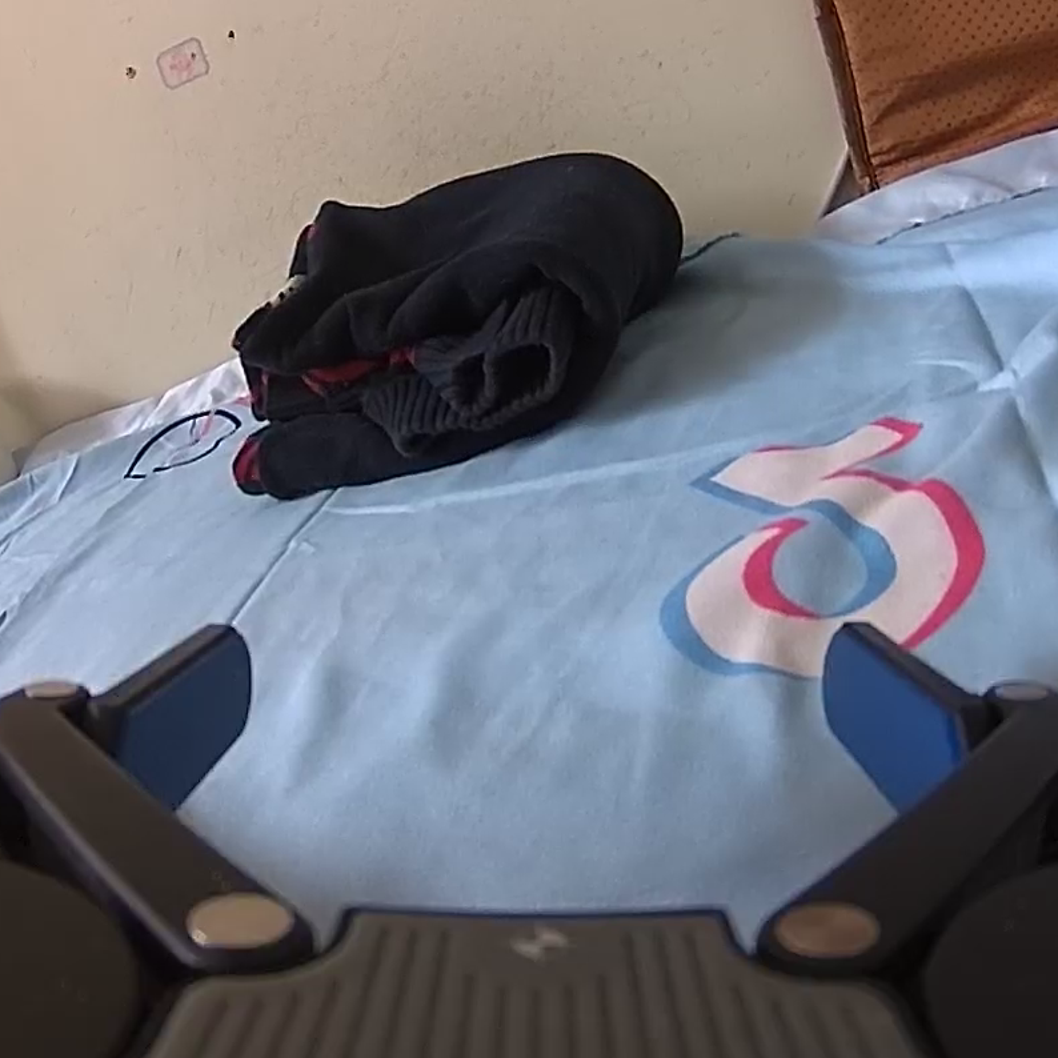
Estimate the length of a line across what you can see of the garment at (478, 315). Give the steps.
Actual size: about 18.4 cm
Edge pixels: (244, 364), (672, 275)
Apparent size = sqrt((672 - 244)^2 + (364 - 275)^2) = 437 px
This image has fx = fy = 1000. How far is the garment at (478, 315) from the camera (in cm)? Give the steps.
Distance = focal length * actual size / apparent size = 1000 * 18.4 / 437 = 42.1 cm
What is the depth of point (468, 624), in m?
0.261
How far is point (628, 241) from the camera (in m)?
0.392
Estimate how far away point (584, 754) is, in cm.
19.5
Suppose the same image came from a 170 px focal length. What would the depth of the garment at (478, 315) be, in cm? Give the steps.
Distance = focal length * actual size / apparent size = 170 * 18.4 / 437 = 7.2 cm
